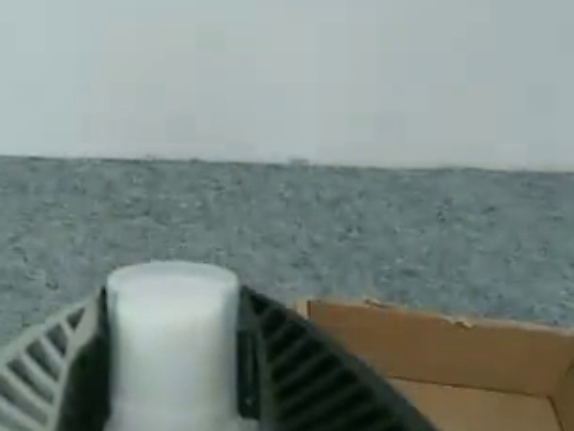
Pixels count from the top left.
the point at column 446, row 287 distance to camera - 50cm
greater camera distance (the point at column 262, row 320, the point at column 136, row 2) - The point at column 136, row 2
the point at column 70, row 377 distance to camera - 11cm
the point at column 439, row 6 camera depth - 51cm
